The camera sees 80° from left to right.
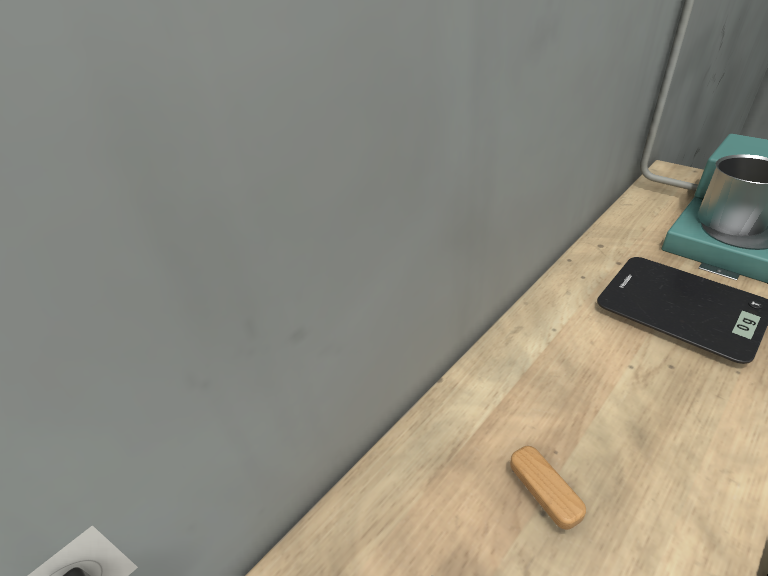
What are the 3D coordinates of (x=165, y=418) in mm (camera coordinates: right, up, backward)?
(-163, -97, -341)

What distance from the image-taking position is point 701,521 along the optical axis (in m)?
0.501

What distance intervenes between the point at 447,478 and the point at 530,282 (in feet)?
1.327

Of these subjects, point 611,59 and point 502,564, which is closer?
point 502,564

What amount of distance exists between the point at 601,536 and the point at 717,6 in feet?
3.889

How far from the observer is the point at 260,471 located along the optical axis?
45.2 centimetres

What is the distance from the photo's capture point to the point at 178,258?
299mm

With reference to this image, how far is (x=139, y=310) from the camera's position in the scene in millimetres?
293

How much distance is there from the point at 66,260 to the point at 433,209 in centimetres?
34.5

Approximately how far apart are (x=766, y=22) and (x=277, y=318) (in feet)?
6.930

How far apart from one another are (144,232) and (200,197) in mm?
40

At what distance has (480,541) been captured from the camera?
504 mm

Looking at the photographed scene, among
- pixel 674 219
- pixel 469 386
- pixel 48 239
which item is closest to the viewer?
pixel 48 239

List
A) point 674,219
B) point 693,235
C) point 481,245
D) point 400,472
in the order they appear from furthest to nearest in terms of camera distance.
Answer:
point 674,219, point 693,235, point 481,245, point 400,472

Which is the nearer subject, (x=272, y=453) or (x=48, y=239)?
(x=48, y=239)

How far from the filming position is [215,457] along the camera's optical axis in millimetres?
397

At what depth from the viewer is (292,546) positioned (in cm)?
51.6

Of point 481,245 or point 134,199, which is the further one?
point 481,245

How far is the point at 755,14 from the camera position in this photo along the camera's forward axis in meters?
1.408

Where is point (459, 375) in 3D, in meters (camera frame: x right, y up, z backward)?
(0.113, -0.130, -0.684)

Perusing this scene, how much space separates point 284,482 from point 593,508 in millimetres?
348

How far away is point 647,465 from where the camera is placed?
554mm

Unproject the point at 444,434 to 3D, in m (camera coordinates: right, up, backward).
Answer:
(0.080, -0.195, -0.609)
